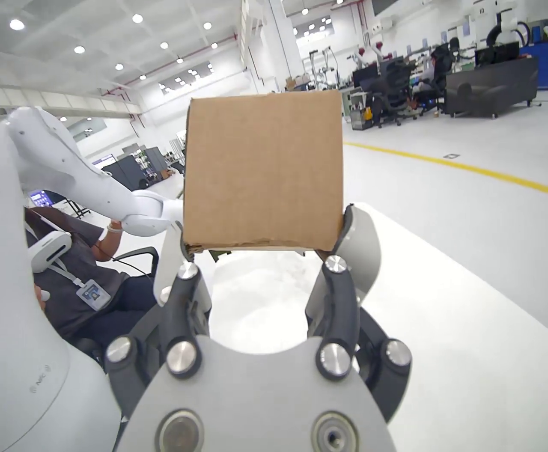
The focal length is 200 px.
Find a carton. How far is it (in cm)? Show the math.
Position in the image: (262, 172)
Edge pixels: (186, 170), (343, 170)
Span in the image = 343 - 186 = 157 px
Actual span: about 7.9 cm
Depth = focal length * actual span / span in the image = 200 * 7.9 / 157 = 10.1 cm
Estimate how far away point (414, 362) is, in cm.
29.7
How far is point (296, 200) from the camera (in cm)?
10.0
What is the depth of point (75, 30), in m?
3.638
